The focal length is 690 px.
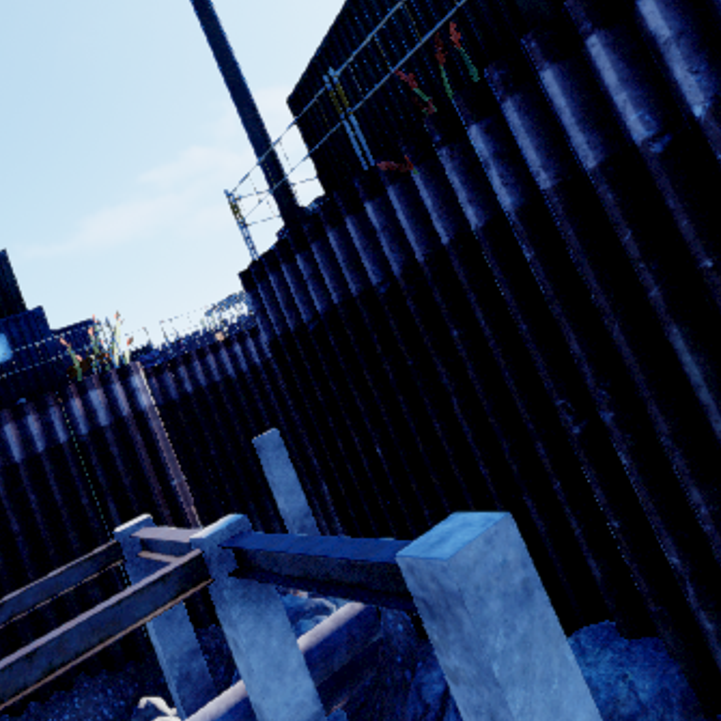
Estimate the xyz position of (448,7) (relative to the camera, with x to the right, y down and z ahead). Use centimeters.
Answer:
(101, -402, 721)

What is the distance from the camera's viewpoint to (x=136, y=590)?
854 centimetres

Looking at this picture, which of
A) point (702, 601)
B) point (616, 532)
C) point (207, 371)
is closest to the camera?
point (702, 601)

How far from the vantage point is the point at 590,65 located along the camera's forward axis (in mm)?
5083

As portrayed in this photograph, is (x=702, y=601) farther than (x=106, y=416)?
No

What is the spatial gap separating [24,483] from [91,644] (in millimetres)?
9601

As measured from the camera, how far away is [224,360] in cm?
2370

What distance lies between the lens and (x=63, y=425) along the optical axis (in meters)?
17.4

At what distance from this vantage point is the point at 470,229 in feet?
22.6

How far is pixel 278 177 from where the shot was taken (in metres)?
10.8

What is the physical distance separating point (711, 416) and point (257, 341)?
790 inches

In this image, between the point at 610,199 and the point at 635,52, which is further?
the point at 610,199

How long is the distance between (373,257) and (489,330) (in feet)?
6.30

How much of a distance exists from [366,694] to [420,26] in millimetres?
11056

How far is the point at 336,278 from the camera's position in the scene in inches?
359

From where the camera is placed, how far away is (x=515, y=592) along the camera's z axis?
477 centimetres

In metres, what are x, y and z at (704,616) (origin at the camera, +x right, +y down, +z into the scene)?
(2.94, 2.09, 6.32)

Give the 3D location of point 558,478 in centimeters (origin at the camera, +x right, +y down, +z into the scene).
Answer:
(197, 109, 711)

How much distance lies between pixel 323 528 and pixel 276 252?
52.6 feet

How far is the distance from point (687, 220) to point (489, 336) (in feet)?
8.36

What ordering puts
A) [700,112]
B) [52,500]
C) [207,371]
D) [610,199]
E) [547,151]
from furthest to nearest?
1. [207,371]
2. [52,500]
3. [547,151]
4. [610,199]
5. [700,112]

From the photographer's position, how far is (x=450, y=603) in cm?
471
